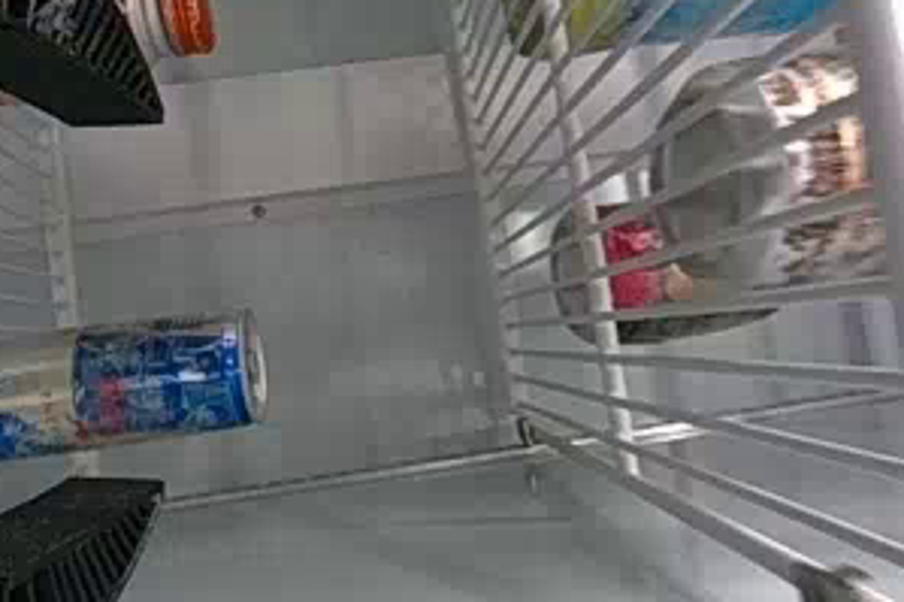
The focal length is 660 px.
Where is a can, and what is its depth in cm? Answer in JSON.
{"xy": [98, 385], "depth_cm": 26.5}
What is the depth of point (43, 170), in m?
0.426
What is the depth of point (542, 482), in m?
0.343
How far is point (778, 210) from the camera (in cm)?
16.3
